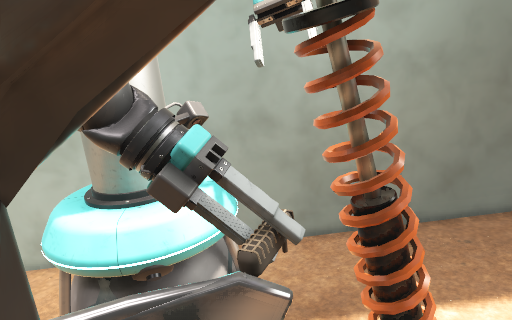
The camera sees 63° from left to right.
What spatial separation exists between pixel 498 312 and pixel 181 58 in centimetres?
102.8

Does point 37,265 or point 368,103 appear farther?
point 37,265

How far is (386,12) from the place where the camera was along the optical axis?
1.206m

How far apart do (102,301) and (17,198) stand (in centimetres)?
78.8

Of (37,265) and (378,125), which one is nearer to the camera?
(378,125)

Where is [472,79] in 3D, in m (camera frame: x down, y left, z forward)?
(-0.243, -0.655, 1.270)

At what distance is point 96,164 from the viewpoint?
2.351ft

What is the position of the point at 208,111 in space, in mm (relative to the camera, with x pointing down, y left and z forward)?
(-146, 143, 1264)

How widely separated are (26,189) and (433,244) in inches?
49.42

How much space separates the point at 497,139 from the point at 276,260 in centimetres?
79.3

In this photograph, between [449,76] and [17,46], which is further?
[449,76]

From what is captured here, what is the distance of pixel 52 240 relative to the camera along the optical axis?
0.694m

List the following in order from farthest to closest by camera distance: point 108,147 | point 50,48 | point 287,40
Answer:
point 287,40
point 108,147
point 50,48

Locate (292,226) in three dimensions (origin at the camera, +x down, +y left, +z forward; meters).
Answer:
(0.064, -0.035, 0.405)

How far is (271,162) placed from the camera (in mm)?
1316

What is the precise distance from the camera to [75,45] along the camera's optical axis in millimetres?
161

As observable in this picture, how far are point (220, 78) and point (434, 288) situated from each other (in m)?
0.809

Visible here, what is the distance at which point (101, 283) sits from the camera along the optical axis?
0.720m

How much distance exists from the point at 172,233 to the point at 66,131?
49.1 centimetres

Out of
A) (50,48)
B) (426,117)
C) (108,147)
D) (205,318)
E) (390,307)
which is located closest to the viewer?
(50,48)

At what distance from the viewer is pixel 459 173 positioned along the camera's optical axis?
135.2 cm

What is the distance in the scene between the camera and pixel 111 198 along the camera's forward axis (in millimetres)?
721

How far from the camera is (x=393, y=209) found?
10.19 inches
